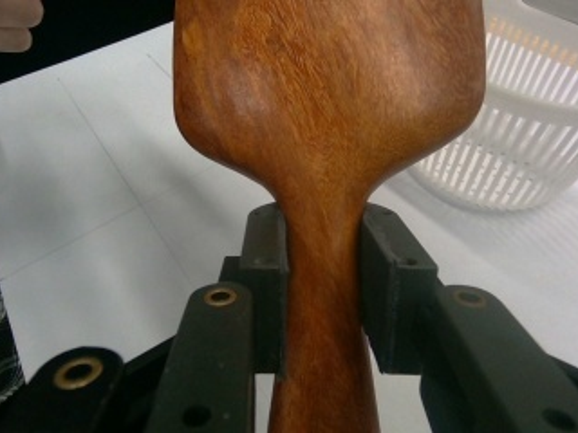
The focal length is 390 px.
Please compute the straight-line distance between the handle seen at (322, 298) and pixel (145, 109). I need it in inches. Not visible? Then just say 'null'. 13.5 in.
If you stretched a string from pixel (380, 340) straight to pixel (447, 202), how long would it be, in inches? 9.0 in.
Tell me how far into the scene pixel (351, 258) sits, measured from the camera. I need it in inches. 3.4 in.
